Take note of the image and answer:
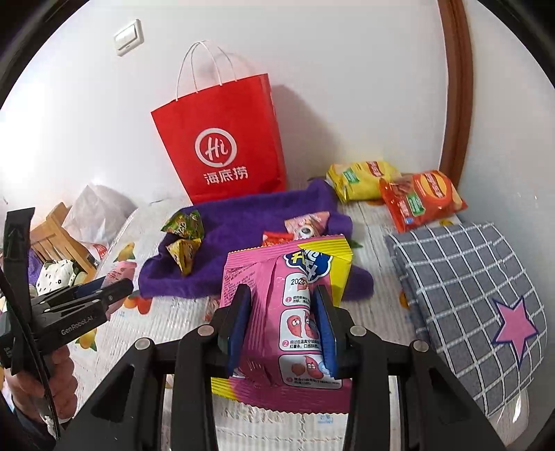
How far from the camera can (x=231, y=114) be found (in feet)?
1.06

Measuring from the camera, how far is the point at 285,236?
0.36 m

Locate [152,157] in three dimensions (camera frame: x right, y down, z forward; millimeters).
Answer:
(-369, -225, 499)

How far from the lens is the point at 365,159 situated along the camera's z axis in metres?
0.50

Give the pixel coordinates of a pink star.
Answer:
[515, 329]

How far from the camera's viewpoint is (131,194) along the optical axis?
0.58m

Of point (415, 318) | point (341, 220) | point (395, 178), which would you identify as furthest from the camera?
point (395, 178)

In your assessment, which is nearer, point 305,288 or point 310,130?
point 305,288

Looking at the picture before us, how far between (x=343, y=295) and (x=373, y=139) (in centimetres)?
39.8

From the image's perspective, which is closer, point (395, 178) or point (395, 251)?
point (395, 251)

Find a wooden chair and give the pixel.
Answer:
(52, 236)

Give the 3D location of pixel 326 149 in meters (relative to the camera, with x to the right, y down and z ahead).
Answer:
(0.111, -0.214, 0.489)

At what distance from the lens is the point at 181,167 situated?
0.40 meters

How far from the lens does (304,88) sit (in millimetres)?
388

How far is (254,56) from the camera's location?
33.4 centimetres

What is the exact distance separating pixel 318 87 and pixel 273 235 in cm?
34.1

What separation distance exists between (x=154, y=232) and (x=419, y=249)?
1.865 ft

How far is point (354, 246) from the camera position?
13.79 inches

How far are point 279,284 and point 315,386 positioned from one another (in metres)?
0.06
